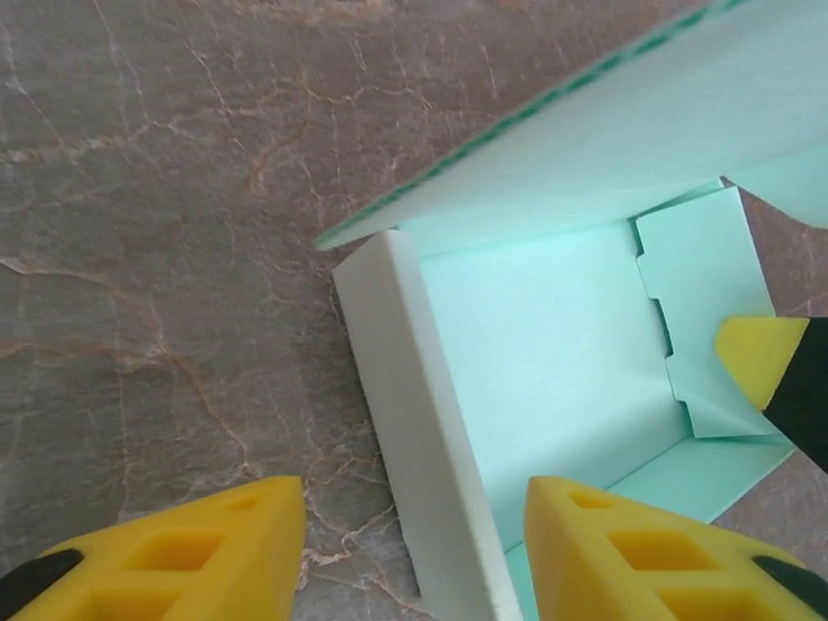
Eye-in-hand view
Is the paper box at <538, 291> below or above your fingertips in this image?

In the image, the paper box at <538, 291> is above the fingertips.

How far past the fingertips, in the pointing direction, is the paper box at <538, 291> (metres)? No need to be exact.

0.10 m in the pointing direction.

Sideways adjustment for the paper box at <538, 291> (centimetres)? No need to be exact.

For the paper box at <538, 291>: 5 cm right.

